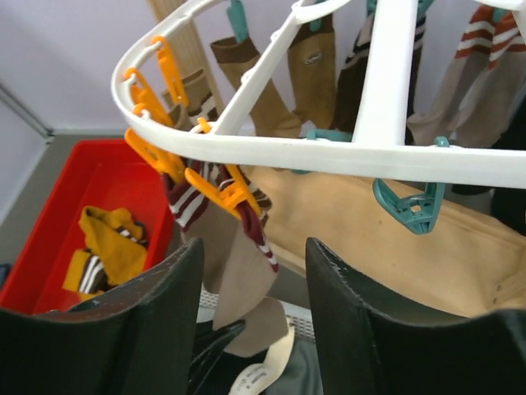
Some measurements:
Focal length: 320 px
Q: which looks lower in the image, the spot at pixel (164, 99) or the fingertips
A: The fingertips
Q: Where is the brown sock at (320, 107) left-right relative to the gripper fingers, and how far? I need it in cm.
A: Right: 10.1 centimetres
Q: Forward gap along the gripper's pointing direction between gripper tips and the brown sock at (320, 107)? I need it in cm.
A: Approximately 37.8 centimetres
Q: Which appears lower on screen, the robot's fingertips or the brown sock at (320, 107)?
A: The robot's fingertips
